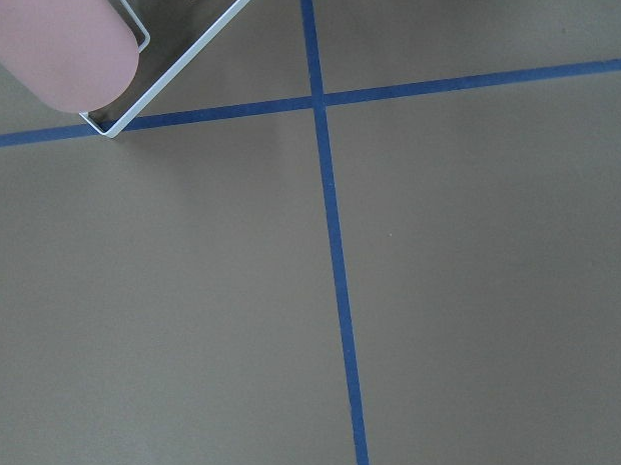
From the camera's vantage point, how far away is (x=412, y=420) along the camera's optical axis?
0.386 meters

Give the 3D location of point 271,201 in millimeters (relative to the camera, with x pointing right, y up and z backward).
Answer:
(-32, 25, -381)

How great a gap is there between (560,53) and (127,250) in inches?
15.27

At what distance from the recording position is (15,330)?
0.382m

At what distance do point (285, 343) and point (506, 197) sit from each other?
8.54 inches

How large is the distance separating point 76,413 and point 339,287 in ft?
0.790

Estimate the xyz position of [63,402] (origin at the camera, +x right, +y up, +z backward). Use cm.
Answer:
(-20.4, -14.1, -38.4)

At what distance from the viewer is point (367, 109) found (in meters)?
0.379

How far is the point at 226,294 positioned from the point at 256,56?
195 mm

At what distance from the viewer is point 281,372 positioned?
1.261 ft

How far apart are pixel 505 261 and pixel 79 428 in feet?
1.239

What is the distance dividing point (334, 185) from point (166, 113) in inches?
5.82

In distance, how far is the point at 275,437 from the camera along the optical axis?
15.19 inches

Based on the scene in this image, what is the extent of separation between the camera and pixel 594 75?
14.90 inches

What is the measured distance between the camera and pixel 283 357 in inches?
15.12

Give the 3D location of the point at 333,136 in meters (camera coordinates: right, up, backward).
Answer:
(0.018, 0.078, -0.380)

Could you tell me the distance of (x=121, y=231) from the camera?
38.1 cm

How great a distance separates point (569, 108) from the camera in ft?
1.244
